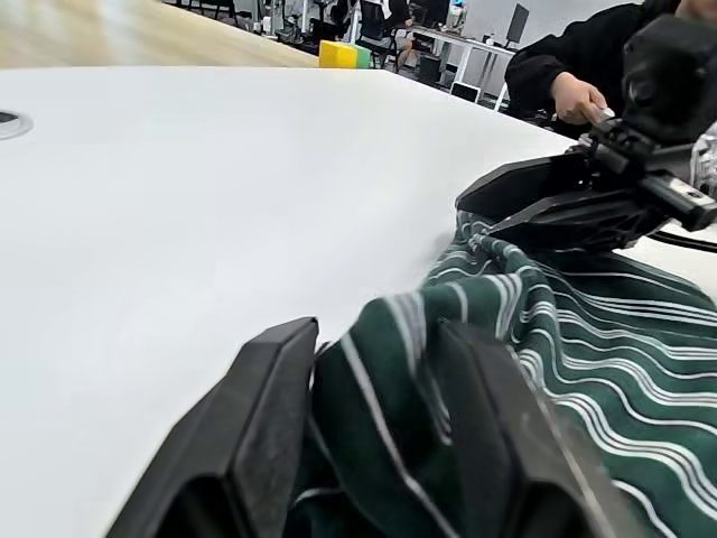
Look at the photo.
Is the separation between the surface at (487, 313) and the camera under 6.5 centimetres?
No.
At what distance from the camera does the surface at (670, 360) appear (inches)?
6.3 inches.
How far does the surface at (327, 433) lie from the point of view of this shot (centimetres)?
9.0 centimetres.
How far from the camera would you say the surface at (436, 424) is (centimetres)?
9.0 centimetres.
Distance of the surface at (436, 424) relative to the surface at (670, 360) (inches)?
5.7 inches.
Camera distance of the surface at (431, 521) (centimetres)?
8.7 centimetres.
